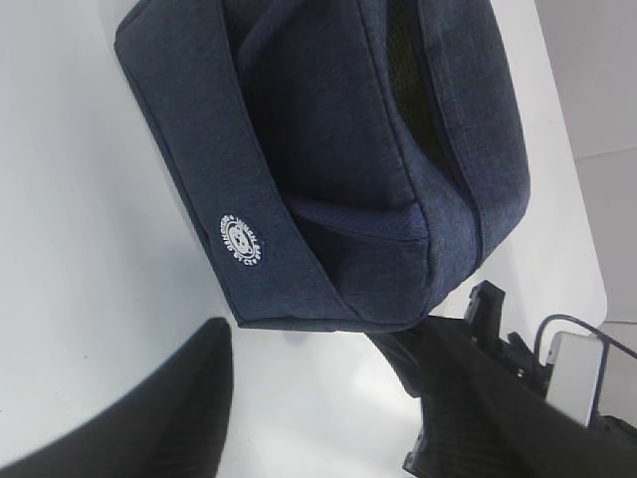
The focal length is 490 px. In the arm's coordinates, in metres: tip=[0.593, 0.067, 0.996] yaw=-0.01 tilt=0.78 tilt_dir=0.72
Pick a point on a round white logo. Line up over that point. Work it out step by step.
Round white logo: at (243, 240)
Where the gripper would land: (118, 311)
Gap right in the picture ≈ 0.046 m
Gap up in the picture ≈ 0.038 m
Picture right, in the arm's axes = (cos(yaw), sin(yaw)) = (cos(-0.01), sin(-0.01)) = (1.000, -0.010)
Picture up, in the arm's axes = (-sin(yaw), cos(yaw)) = (0.010, 1.000)
Move = gap right · picture right + gap up · picture up = 0.046 · (1.000, -0.010) + 0.038 · (0.010, 1.000) = (0.046, 0.038) m
Target = tip + move = (0.593, 0.067) + (0.046, 0.038) = (0.639, 0.105) m
Length of the move = √(0.046² + 0.038²) = 0.060 m
Lined up before moving (within 0.02 m)? 0.060 ≥ 0.02, so no
